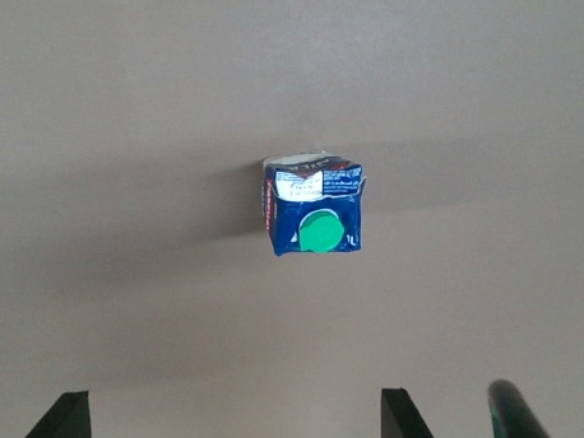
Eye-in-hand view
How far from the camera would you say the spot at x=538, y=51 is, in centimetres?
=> 53.7 cm.
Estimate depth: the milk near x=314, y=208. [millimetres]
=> Looks like 364 mm.
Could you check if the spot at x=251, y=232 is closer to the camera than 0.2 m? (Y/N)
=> N
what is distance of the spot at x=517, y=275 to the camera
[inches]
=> It's about 23.7 in away.
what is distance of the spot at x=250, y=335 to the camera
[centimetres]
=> Depth: 60.5 cm.
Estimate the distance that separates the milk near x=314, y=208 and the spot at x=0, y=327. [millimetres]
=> The distance is about 457 mm.
